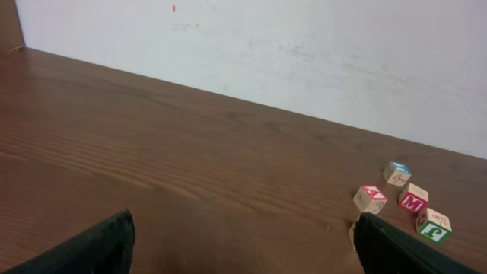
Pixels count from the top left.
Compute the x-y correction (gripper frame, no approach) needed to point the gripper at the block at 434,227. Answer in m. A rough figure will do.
Go 0.26 meters to the right and 0.19 meters down.
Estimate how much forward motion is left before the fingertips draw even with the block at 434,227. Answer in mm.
The block at 434,227 is 177 millimeters ahead.
